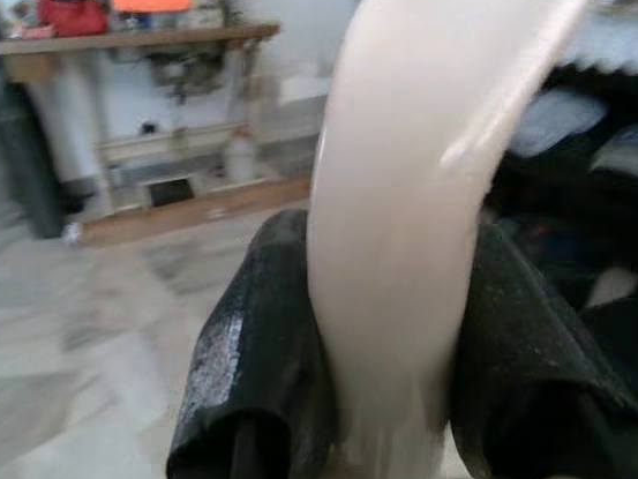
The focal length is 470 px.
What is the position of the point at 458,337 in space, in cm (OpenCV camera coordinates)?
(1.9, 1.3, 6.3)

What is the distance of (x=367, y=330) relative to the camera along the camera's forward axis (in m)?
0.06

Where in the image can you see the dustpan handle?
[410, 196]

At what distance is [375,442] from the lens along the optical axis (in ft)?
0.21

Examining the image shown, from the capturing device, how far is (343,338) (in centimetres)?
6.2

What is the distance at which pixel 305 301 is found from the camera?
6.5 centimetres

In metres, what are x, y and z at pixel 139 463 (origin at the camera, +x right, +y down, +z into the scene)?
(-0.361, 0.448, 0.935)

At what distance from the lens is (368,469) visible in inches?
2.60

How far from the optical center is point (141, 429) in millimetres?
997

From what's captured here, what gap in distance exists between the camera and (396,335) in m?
0.06

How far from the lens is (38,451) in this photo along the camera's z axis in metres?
0.96

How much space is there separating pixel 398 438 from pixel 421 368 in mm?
11
